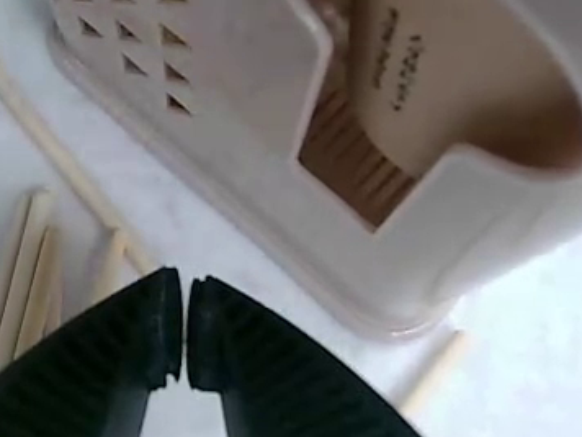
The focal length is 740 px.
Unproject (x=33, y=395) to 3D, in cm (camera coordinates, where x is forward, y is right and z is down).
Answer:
(10.1, -3.6, 2.5)

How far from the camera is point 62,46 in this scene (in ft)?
0.72

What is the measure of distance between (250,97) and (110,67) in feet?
0.22

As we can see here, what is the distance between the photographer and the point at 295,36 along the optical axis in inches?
4.60

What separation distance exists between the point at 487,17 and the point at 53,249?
0.15 meters

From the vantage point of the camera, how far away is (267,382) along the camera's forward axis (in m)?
0.11

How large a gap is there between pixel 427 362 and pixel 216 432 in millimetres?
61

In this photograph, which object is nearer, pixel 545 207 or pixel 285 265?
pixel 545 207

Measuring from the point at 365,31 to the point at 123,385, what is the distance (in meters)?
0.07

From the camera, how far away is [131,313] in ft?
0.42

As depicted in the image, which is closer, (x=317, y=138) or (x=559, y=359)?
(x=317, y=138)

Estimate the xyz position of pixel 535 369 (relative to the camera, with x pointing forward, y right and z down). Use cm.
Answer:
(21.3, 6.8, 4.2)

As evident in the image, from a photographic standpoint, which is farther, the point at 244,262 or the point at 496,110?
the point at 244,262

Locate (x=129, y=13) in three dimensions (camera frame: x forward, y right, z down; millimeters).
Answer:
(156, -35, -44)

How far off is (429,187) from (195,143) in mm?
86

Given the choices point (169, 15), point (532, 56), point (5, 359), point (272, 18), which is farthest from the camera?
point (5, 359)

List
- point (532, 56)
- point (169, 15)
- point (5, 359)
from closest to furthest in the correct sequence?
1. point (532, 56)
2. point (169, 15)
3. point (5, 359)

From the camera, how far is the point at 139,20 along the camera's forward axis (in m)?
0.15

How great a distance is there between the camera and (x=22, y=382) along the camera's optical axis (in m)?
0.10

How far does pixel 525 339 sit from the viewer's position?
0.21 meters

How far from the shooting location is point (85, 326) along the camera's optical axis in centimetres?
12.2

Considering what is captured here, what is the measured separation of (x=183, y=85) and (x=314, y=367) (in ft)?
0.26

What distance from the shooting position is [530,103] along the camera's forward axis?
9.7 cm
